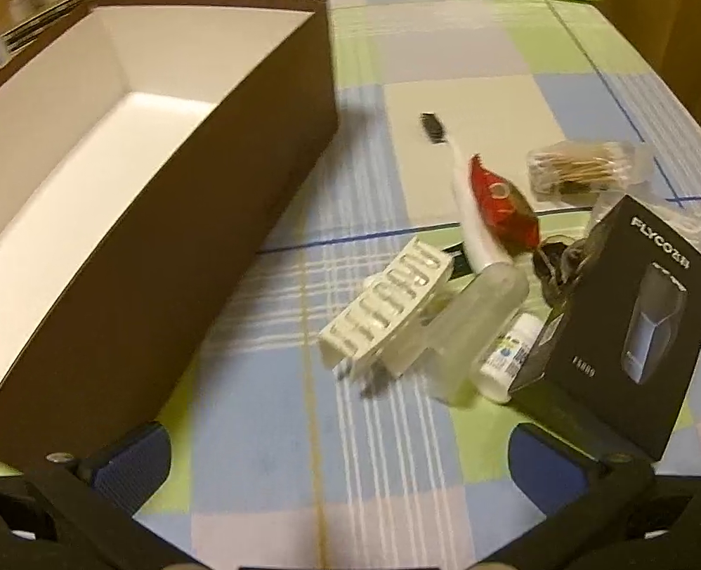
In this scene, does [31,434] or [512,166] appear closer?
[31,434]

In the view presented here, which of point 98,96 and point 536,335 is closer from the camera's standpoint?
point 536,335

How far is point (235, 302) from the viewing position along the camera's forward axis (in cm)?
33.3

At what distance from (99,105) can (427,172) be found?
12.74 inches

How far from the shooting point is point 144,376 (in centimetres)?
26.6

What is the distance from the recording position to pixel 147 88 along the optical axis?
1.538ft

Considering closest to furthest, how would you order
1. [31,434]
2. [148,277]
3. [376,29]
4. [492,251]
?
1. [31,434]
2. [148,277]
3. [492,251]
4. [376,29]

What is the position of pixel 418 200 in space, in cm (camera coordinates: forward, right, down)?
(37.5, 4.9, -6.1)

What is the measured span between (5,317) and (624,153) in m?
0.472

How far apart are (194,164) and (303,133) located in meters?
0.129

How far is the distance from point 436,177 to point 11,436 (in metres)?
0.326

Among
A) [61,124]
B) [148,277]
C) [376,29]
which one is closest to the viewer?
[148,277]

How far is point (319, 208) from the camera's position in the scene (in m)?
0.377

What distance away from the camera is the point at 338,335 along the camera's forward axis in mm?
264

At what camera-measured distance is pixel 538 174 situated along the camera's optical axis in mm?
353

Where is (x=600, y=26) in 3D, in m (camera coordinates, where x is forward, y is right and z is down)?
(0.523, 0.298, -0.312)

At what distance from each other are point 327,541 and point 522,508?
102 millimetres

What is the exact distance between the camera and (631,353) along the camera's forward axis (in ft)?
0.763

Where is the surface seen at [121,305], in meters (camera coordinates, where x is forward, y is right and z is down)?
(0.233, -0.108, 0.009)

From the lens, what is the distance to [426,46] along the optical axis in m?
0.502

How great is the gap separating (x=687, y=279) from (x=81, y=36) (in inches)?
20.19

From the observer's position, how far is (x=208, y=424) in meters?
0.283
